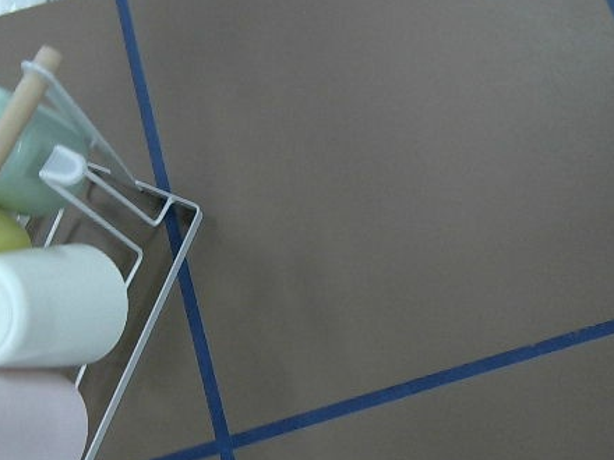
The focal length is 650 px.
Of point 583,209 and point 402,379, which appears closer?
point 402,379

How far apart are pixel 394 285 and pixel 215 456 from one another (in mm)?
180

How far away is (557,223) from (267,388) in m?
0.252

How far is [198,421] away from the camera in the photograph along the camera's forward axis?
1.520 feet

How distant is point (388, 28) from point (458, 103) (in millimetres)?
90

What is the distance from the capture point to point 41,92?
1.163 ft

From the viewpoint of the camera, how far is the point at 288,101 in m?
0.537

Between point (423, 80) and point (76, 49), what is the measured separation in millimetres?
295

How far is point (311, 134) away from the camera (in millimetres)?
527

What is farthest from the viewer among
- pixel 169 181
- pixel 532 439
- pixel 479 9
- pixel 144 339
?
pixel 479 9

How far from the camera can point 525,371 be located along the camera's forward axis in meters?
0.464

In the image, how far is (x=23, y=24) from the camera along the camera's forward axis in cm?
57.0

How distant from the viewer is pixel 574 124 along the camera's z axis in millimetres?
520

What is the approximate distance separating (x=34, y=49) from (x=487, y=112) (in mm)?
385

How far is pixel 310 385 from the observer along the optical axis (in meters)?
0.468

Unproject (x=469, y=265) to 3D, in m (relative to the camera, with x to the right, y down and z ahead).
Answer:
(0.123, 0.027, 0.489)

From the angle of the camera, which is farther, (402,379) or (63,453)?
(402,379)

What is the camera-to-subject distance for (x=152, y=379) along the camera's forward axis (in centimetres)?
47.4

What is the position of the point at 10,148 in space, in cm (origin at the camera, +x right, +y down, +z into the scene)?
(-15.9, -4.4, 35.0)

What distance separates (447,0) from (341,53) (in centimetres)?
10.3

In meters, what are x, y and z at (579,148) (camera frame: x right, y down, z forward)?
(0.214, -0.064, 0.513)

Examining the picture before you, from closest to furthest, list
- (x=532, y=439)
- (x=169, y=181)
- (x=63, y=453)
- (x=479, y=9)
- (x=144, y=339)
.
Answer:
(x=63, y=453) → (x=532, y=439) → (x=144, y=339) → (x=169, y=181) → (x=479, y=9)

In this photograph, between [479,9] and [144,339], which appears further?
[479,9]
